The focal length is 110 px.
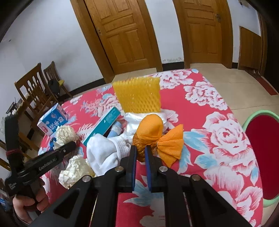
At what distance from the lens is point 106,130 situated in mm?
178

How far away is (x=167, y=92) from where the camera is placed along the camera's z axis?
24.5cm

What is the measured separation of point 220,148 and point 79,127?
30.9 centimetres

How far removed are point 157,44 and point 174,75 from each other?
1.31 meters

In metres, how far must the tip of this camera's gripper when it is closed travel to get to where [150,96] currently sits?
0.09

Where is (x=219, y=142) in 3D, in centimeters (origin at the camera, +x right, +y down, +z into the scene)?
(12.4, 3.3, 13.2)

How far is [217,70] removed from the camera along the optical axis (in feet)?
4.07

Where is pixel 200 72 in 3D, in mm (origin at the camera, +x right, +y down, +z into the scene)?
(899, -725, 1279)

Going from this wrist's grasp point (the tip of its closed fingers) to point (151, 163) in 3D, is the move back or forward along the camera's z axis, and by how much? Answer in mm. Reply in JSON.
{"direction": "back", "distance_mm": 46}

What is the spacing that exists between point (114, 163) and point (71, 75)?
2.12 metres

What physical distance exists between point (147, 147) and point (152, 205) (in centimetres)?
8.0

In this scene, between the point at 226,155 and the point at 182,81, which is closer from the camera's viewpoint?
the point at 226,155

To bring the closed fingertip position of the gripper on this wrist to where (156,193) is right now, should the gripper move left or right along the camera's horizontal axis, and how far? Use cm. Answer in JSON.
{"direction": "right", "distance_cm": 2.1}

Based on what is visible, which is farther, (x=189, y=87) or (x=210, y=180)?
(x=189, y=87)

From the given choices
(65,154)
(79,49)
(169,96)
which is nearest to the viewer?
(65,154)

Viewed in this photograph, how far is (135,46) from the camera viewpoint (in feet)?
4.64

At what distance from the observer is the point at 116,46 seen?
144.9 cm

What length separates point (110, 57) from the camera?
1613mm

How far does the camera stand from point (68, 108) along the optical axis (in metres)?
0.35

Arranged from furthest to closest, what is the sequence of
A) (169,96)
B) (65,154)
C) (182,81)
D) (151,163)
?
(182,81) > (169,96) > (65,154) > (151,163)

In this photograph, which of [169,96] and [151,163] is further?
[169,96]

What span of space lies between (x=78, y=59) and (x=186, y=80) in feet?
6.00

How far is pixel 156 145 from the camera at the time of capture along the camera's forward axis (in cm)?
12.1

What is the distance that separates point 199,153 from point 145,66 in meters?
1.84

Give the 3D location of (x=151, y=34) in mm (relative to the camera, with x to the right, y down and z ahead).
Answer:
(157, -1172, 1091)

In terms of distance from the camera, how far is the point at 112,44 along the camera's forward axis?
4.628 feet

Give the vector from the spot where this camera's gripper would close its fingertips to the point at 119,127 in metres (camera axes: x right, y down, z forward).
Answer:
(-0.038, -0.025, 0.062)
